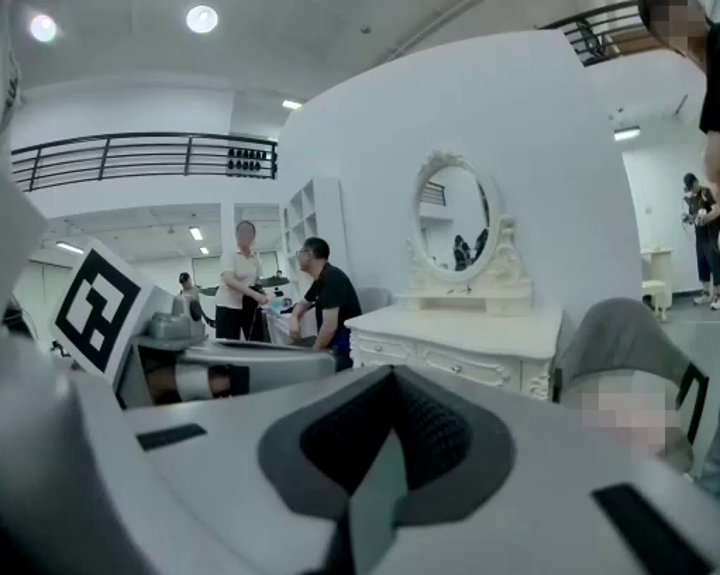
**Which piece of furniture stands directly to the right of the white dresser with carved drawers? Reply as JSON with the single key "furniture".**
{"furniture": "chair"}

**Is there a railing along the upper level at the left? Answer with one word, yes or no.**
Yes

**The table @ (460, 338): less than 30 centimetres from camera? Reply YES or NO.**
NO.

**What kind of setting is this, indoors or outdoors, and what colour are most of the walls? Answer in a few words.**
Indoors, with white walls

